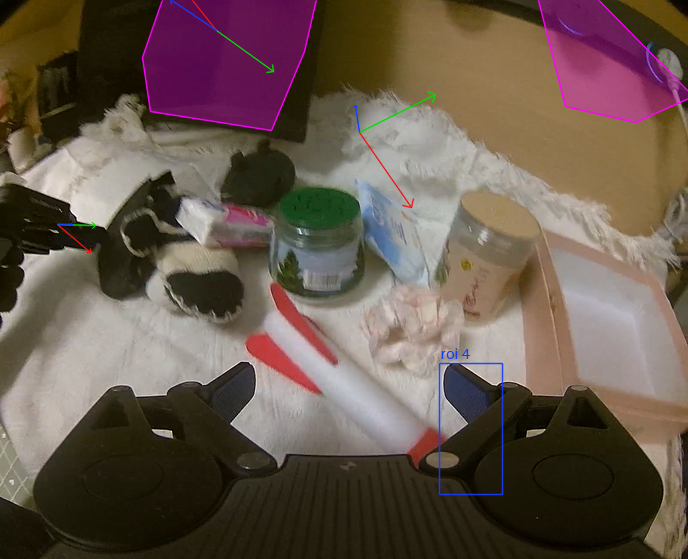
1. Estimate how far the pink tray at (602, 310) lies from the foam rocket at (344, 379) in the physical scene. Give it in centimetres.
33.5
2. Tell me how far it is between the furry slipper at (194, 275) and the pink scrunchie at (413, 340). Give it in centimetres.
16.5
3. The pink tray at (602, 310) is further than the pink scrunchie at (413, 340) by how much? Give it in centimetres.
8.4
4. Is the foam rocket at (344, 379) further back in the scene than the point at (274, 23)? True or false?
false
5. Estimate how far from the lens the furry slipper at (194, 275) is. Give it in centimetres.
21.4
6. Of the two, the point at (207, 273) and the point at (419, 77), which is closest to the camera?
point at (207, 273)
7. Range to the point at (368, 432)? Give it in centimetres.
18.5
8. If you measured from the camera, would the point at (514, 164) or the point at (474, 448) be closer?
point at (474, 448)
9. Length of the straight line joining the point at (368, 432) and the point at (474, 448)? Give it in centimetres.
13.6
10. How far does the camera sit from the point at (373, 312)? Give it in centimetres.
24.7
